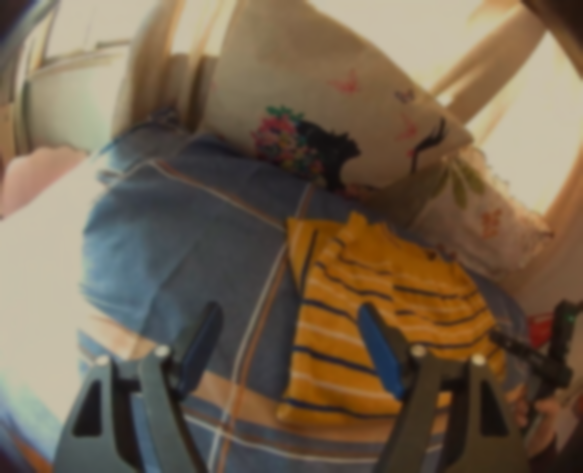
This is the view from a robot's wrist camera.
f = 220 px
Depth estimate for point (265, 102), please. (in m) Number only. 0.252
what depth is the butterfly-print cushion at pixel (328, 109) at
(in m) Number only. 0.242
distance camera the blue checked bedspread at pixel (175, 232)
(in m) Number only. 0.213
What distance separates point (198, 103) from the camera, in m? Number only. 0.348
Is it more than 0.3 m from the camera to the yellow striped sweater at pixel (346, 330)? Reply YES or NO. NO
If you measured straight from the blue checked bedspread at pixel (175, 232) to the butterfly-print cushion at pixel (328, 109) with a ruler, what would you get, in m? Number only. 0.232
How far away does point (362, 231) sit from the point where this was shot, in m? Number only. 0.311
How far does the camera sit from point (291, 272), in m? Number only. 0.240
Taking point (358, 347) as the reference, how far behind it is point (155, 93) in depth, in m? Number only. 0.130
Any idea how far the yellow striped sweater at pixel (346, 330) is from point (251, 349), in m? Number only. 0.080
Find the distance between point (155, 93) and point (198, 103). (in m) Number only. 0.092
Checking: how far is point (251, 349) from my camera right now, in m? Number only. 0.168
